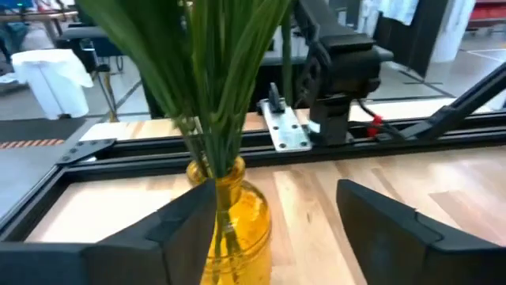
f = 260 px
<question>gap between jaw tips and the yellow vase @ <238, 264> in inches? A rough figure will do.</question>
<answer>3 inches</answer>
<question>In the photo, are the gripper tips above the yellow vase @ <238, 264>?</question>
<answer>yes</answer>
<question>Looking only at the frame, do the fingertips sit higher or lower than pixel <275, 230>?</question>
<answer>higher</answer>
